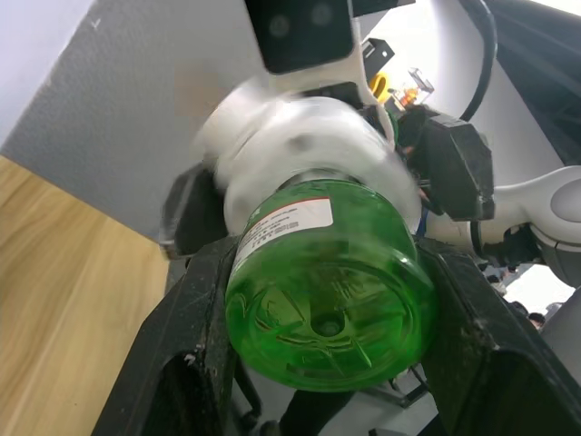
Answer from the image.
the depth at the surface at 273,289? 67 millimetres
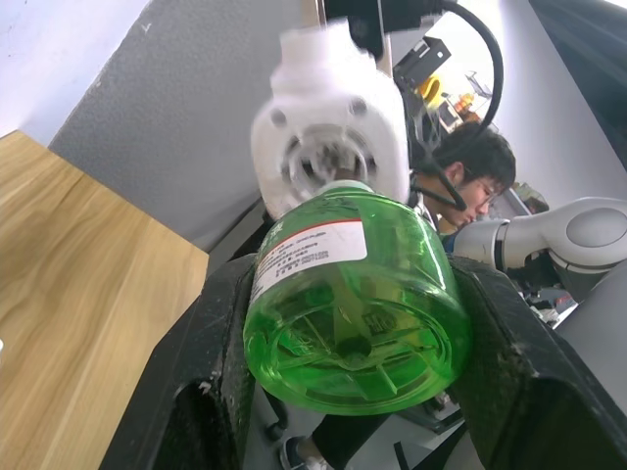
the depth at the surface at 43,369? 303 millimetres
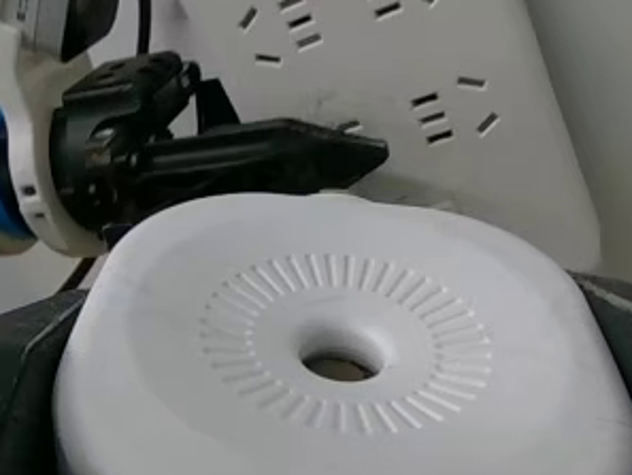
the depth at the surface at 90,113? 247 millimetres
